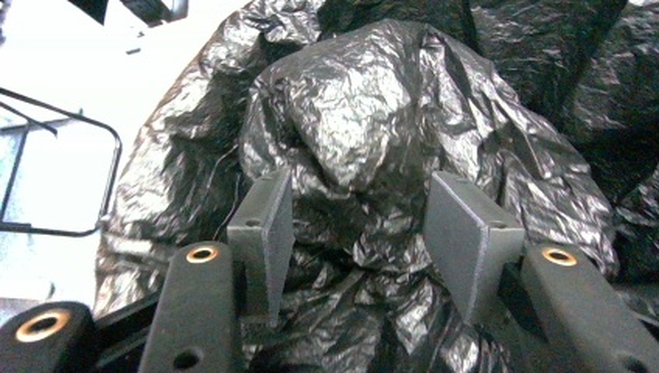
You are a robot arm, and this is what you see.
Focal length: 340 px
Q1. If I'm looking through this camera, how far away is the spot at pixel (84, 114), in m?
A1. Looks like 1.442 meters.

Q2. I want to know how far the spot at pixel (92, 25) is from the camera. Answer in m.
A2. Maybe 1.543 meters.

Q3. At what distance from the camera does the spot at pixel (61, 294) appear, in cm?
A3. About 128.1 centimeters.

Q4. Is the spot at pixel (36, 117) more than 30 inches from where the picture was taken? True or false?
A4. True

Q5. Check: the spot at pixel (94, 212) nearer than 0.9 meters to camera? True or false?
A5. False

